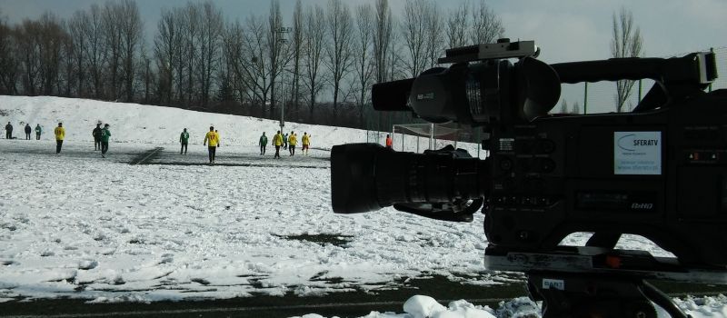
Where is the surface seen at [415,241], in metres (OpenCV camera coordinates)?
(0.67, 1.06, 7.50)

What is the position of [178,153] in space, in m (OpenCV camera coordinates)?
(-10.43, -0.33, 32.81)

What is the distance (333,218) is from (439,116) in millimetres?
7191

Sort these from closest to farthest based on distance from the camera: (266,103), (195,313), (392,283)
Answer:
1. (195,313)
2. (392,283)
3. (266,103)

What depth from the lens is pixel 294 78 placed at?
223ft

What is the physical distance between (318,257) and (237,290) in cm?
149

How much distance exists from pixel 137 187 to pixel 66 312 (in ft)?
31.1

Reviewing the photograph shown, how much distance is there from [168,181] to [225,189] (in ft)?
8.43

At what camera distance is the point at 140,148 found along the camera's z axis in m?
36.4

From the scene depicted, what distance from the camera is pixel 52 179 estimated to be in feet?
47.2

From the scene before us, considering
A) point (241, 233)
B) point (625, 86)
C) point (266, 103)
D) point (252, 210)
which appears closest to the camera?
point (625, 86)

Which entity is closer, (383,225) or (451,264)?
(451,264)

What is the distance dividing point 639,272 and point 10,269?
215 inches

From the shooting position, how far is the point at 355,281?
211 inches

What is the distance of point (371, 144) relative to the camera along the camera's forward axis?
2.49 metres

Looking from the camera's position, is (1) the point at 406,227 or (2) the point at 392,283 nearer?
(2) the point at 392,283

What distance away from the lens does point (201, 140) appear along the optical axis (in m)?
52.0

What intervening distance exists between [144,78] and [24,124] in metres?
19.6

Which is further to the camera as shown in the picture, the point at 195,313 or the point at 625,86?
the point at 195,313

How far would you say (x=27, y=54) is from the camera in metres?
69.9

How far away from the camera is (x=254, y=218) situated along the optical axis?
922cm

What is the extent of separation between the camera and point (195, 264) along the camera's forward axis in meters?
5.76

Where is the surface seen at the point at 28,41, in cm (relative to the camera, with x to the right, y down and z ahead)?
(-4039, -1419, 7019)
